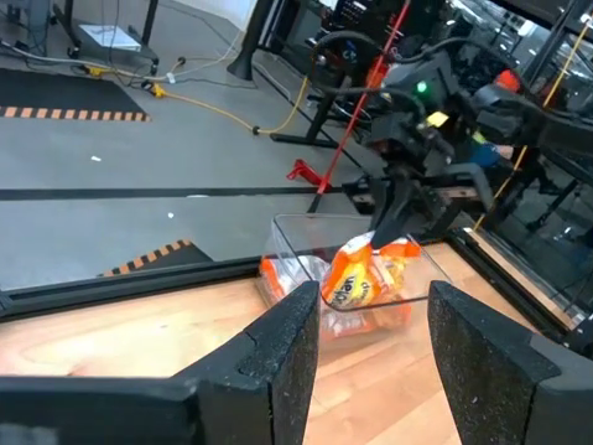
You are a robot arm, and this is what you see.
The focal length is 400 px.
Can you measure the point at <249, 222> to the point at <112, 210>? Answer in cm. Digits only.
62

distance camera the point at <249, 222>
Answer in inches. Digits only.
81

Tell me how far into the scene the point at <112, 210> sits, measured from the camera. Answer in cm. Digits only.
173

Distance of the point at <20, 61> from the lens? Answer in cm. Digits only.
230

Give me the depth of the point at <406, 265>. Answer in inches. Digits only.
21

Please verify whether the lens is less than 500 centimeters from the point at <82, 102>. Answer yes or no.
Yes

